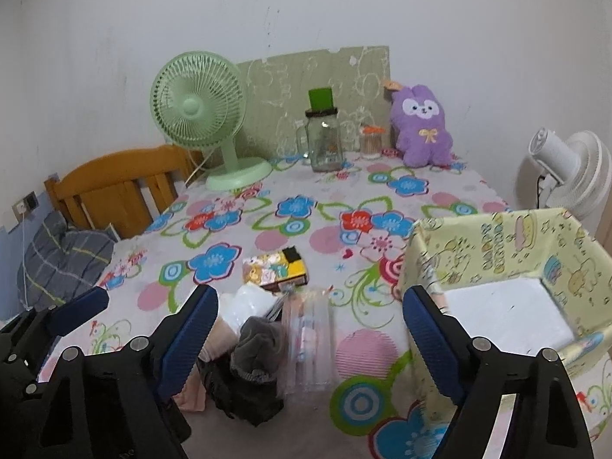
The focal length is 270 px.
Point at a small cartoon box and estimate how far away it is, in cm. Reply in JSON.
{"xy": [274, 271], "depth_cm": 30.3}
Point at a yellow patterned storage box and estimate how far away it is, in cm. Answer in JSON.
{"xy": [467, 251], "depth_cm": 22.0}
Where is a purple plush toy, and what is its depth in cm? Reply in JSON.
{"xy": [417, 115], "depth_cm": 53.9}
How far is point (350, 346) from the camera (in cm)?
22.9
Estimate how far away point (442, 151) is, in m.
0.532
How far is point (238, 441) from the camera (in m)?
0.155
